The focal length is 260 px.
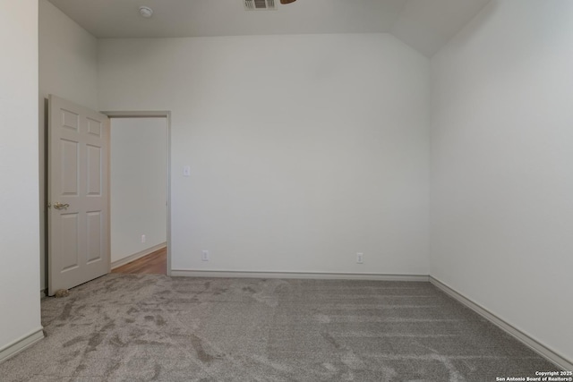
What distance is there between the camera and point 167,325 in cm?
210

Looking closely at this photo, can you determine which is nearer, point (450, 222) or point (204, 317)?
point (204, 317)

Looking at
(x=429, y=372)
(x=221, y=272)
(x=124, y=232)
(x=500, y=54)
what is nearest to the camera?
(x=429, y=372)

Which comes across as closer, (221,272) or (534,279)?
(534,279)

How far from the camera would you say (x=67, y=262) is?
2.84 metres

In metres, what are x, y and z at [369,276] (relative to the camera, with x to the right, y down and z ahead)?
(1.01, 1.05, 3.21)

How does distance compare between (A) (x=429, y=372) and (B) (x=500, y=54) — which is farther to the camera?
(B) (x=500, y=54)

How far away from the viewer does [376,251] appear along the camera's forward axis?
3.22 m

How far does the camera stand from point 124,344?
183cm

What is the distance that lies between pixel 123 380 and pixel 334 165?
2.71m

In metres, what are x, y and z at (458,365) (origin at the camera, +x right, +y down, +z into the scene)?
(1.07, 1.08, 1.62)

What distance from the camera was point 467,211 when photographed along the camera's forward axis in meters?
2.49

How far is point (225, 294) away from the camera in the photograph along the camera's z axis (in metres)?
2.74

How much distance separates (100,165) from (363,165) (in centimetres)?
327

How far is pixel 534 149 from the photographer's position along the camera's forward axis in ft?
5.90

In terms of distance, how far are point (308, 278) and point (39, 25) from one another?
155 inches

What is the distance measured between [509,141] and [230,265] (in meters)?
3.04

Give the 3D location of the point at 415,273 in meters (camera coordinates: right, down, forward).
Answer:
(1.57, 1.00, 3.18)

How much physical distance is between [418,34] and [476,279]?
261cm

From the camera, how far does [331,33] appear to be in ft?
10.5

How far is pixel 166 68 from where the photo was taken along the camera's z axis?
333 cm

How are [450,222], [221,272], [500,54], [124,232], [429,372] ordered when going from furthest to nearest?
[124,232] → [221,272] → [450,222] → [500,54] → [429,372]

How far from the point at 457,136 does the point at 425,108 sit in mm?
695
